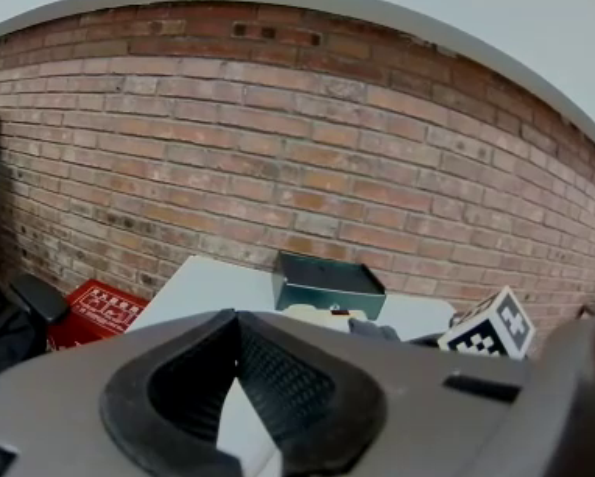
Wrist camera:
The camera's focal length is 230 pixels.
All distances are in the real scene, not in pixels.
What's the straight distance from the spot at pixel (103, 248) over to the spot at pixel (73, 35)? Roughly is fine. roughly 30 in
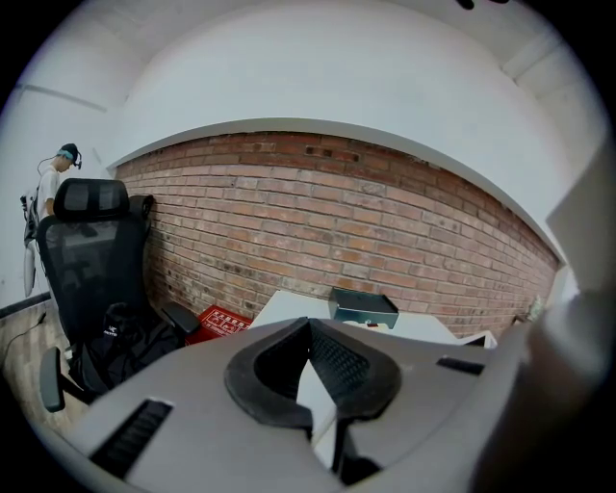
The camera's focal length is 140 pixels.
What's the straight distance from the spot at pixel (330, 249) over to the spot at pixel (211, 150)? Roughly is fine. roughly 32 in
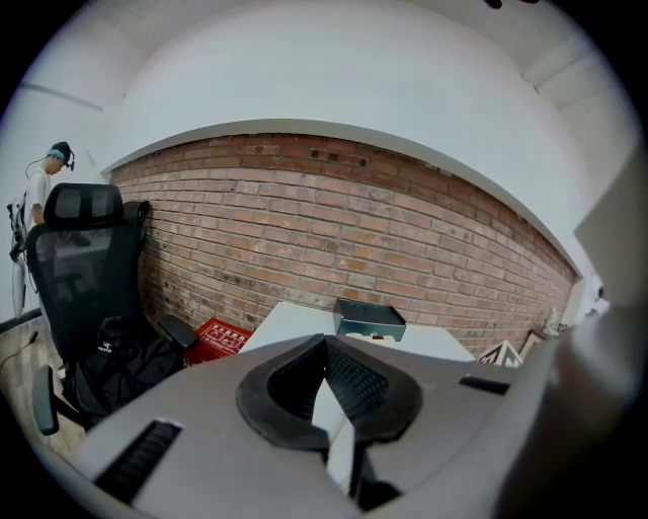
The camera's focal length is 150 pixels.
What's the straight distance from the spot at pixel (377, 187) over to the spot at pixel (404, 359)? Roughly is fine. roughly 24 in
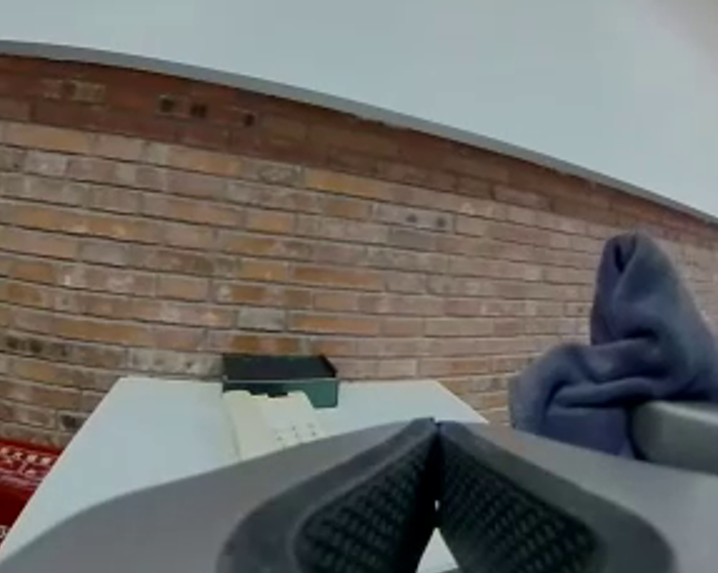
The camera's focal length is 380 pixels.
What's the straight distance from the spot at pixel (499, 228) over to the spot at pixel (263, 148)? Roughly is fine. roughly 28 in
